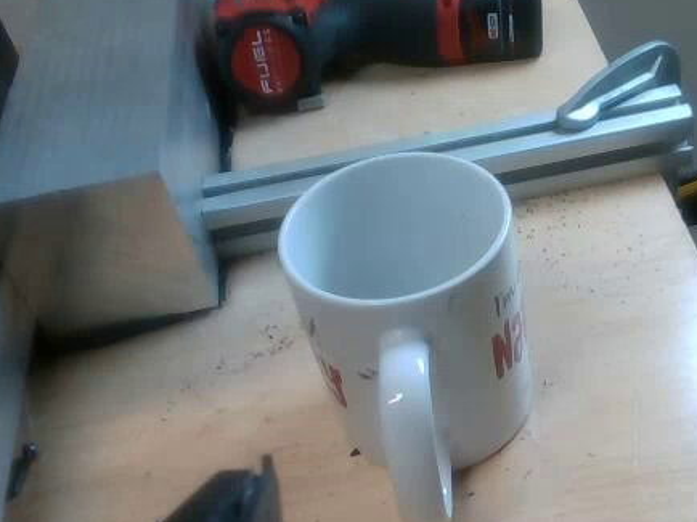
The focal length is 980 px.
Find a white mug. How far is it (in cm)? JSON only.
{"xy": [411, 312], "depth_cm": 31.1}
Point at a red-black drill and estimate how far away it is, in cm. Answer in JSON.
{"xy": [363, 23], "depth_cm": 56.5}
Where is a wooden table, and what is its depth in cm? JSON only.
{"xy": [636, 456], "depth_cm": 37.2}
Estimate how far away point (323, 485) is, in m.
0.38
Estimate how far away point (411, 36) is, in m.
0.56
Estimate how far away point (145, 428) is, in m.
0.41
